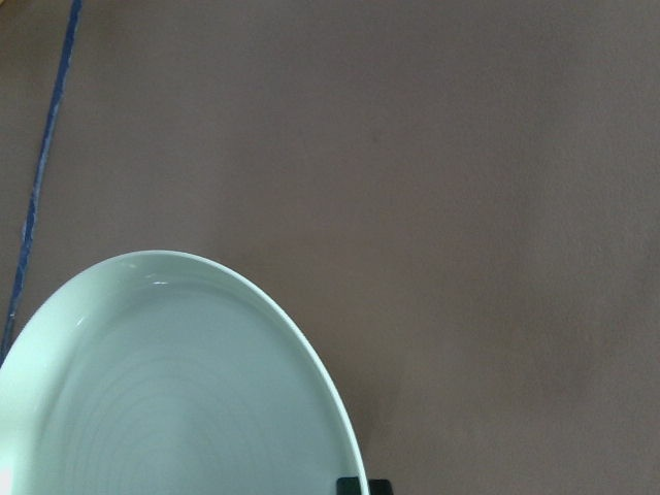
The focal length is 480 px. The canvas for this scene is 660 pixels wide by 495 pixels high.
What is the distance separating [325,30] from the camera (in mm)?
210

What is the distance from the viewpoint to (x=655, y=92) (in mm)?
157

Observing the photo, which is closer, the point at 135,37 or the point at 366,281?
the point at 366,281

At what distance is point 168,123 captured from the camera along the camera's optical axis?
24.7cm

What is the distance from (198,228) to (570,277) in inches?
6.51

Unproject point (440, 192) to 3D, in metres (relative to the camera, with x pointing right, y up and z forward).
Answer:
(0.043, 0.023, 0.186)

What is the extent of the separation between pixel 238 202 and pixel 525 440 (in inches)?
6.10

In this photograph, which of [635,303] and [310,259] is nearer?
[635,303]

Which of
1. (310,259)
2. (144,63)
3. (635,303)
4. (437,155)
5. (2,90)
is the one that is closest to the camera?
(635,303)

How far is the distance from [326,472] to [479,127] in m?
0.14

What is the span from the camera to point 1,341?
300 mm

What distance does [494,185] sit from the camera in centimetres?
17.8

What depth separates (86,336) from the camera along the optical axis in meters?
0.22

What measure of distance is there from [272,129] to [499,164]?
0.332 feet

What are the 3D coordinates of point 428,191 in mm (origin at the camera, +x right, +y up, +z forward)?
(38, 23, 188)

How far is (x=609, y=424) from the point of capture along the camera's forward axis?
0.522 feet

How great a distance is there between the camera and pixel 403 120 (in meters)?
0.19

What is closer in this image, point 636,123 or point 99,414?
point 636,123

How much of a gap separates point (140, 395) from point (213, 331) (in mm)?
47

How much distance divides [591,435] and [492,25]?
15.1 cm

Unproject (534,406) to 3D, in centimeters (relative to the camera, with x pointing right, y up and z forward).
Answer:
(7.2, -5.5, 16.9)

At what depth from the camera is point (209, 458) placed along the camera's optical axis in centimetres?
19.4

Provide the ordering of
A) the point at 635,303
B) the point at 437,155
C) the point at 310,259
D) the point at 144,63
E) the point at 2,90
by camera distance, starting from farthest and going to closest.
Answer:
1. the point at 2,90
2. the point at 144,63
3. the point at 310,259
4. the point at 437,155
5. the point at 635,303
